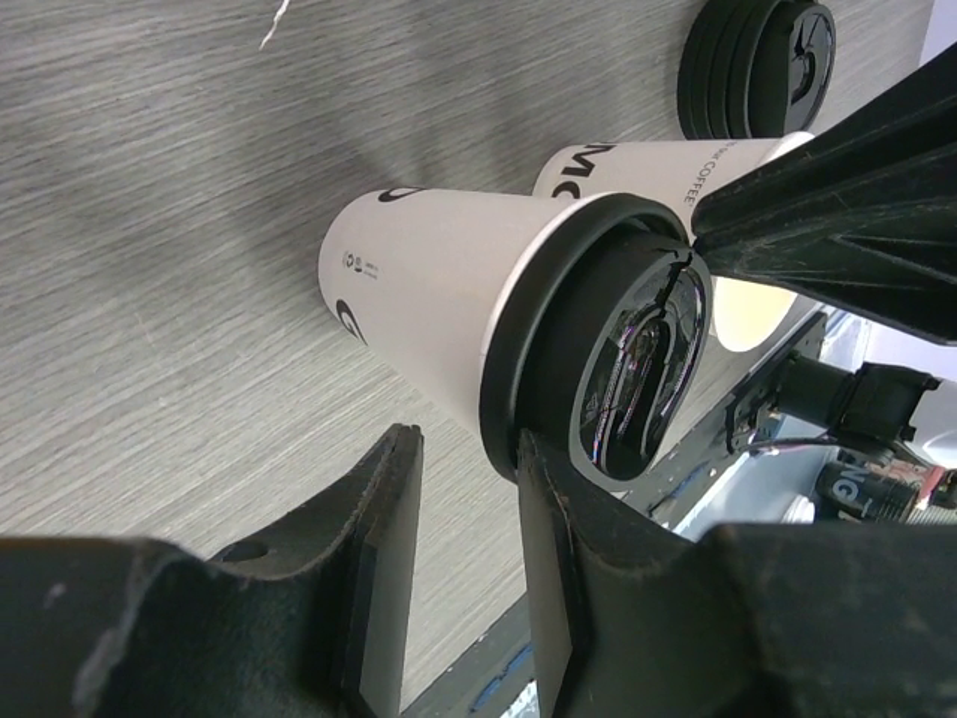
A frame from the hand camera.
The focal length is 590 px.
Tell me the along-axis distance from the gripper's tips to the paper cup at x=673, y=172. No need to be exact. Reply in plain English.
For the fingertips to be even with the paper cup at x=673, y=172, the arm must advance 0.12 m.
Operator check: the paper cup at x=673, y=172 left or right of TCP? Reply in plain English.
With respect to the fingers, the paper cup at x=673, y=172 is located on the right.
